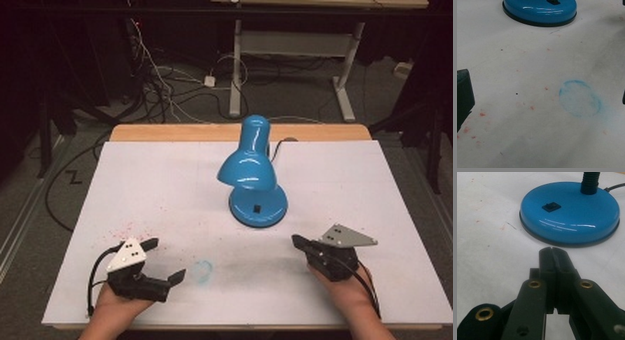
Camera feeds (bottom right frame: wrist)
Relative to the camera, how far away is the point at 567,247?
0.185m

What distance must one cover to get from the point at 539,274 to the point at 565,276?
0.014m

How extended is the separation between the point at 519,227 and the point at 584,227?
0.294 ft

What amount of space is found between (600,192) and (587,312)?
217 millimetres

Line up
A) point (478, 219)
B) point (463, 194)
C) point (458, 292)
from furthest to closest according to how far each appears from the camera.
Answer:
point (463, 194), point (478, 219), point (458, 292)

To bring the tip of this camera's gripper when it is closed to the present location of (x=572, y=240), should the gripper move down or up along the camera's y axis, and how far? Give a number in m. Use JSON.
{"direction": "up", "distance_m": 0.024}

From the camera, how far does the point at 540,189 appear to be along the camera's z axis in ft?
0.774

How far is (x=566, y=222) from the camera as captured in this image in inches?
6.97

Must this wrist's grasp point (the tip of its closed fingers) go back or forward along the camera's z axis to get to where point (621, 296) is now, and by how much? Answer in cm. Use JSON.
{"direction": "forward", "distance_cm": 2.8}

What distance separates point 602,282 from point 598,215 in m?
0.084

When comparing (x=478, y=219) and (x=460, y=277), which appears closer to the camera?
(x=460, y=277)

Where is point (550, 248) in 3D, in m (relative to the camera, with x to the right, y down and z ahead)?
(0.007, -0.005, 0.106)

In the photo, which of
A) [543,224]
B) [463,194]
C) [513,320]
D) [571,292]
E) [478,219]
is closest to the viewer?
[513,320]

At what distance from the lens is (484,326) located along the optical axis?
5.1 cm

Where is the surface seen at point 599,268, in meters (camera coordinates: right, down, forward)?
(0.062, 0.014, 0.162)

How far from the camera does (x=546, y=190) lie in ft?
0.759

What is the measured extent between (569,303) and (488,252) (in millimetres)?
130

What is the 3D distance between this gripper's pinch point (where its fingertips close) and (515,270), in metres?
0.061

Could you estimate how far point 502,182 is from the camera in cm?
31.7

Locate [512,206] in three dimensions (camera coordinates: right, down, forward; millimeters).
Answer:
(-47, -82, 251)

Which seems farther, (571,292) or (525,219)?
(525,219)

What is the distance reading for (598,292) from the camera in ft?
0.216

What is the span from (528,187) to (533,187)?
0.037 feet

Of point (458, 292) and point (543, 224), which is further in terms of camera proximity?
point (543, 224)

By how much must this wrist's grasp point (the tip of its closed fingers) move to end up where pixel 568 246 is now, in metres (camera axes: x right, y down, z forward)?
(0.026, -0.018, 0.073)

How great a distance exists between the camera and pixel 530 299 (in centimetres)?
6.1

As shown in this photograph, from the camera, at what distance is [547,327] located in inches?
4.80
